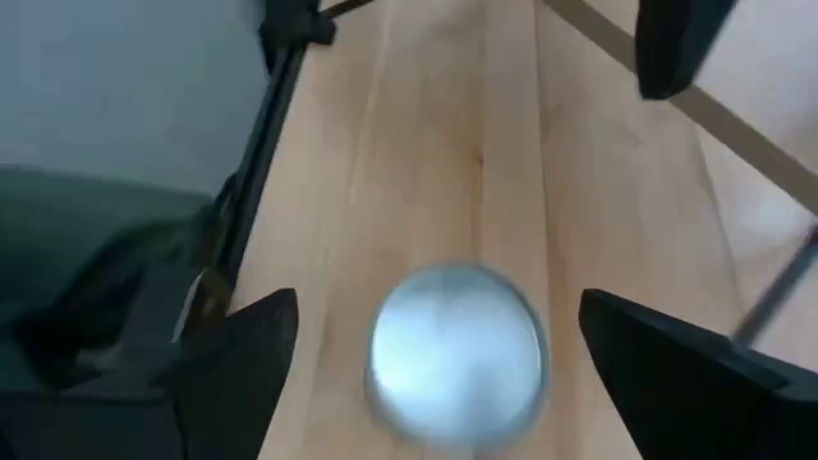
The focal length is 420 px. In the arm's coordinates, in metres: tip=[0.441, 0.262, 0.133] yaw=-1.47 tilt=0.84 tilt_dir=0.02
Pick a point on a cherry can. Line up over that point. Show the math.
Cherry can: at (456, 341)
Spot straight below the gripper: (423, 342)
Offset right in the image ≈ 0.012 m
Offset up in the image ≈ 0.000 m
Image right, in the arm's axes = (cos(yaw), sin(yaw)) = (cos(-1.47), sin(-1.47)) = (0.101, -0.995)
Image up, in the arm's axes = (-sin(yaw), cos(yaw)) = (0.995, 0.101)
Move = offset right × image right + offset up × image up = 0.012 × (0.101, -0.995) + 0.000 × (0.995, 0.101) = (0.001, -0.012) m
Target = tip + move = (0.441, 0.262) + (0.001, -0.012) = (0.442, 0.250) m
Length of the move = √(0.001² + (-0.012)²) = 0.012 m
Already lined up (within 0.02 m)? 0.012 < 0.02, so yes
